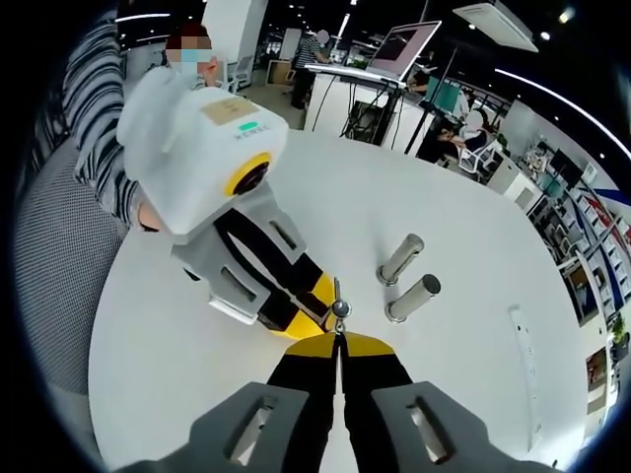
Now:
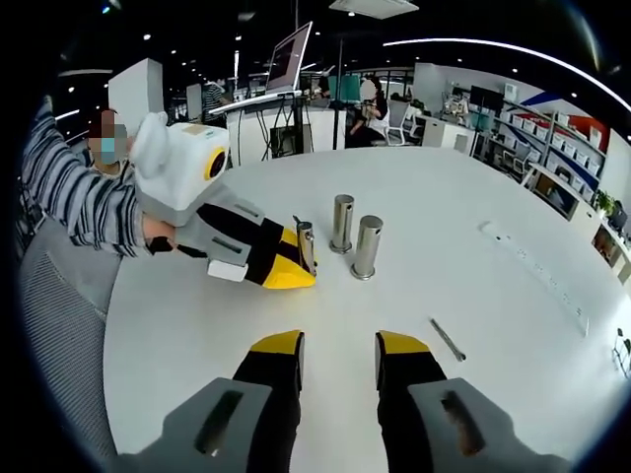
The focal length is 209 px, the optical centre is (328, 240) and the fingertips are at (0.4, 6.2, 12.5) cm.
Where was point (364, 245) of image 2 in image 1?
[410, 295]
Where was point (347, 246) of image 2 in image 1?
[393, 281]
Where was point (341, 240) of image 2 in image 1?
[391, 273]
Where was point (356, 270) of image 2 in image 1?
[391, 310]
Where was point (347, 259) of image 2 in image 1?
[387, 294]
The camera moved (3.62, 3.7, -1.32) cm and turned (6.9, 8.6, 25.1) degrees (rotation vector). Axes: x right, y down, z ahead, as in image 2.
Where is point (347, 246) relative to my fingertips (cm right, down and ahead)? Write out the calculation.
Same point in image 1: (393, 281)
Lens distortion: small
Without the rotation = (393, 281) rotated by (-6.9, -8.6, -25.1) degrees = (378, 280)
Parallax in y = 280 − 246 = 34 px
Pixels from centre = 280 − 240 = 40 px
Depth = (focal length × move down − pixels from centre × move ahead) ÷ parallax = (209 × 3.7 − 40 × (-1.32)) ÷ 34 = (773.3 − (-52.8)) ÷ 34 = 826.1 ÷ 34 = 24.3 cm
Right of the camera = (x − centre x) × depth ÷ focal length = (347 − 328) × 24.3 ÷ 209 = 2.2 cm
Down from the camera = (y − centre y) × depth ÷ focal length = (246 − 240) × 24.3 ÷ 209 = 0.7 cm
Offset = (right, down, depth) − fingertips = (2.2, 0.7, 24.3) − (0.4, 6.2, 12.5) = (1.8, -5.5, 11.8) cm
Between the fingers? no
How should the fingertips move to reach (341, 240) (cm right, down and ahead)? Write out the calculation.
Same point in image 1: (391, 273)
Lens distortion: small
Without the rotation = (391, 273) rotated by (-6.9, -8.6, -25.1) degrees = (373, 274)
Parallax in y = 274 − 240 = 34 px
Pixels from centre = 274 − 240 = 34 px
Depth = (focal length × move down − pixels from centre × move ahead) ÷ parallax = (209 × 3.7 − 34 × (-1.32)) ÷ 34 = (773.3 − (-44.88)) ÷ 34 = 818.18 ÷ 34 = 24.1 cm
Right of the camera = (x − centre x) × depth ÷ focal length = (341 − 328) × 24.1 ÷ 209 = 1.5 cm
Down from the camera = (y − centre y) × depth ÷ focal length = (240 − 240) × 24.1 ÷ 209 = 0.0 cm
Offset = (right, down, depth) − fingertips = (1.5, 0.0, 24.1) − (0.4, 6.2, 12.5) = (1.1, -6.2, 11.6) cm
Between the fingers? no
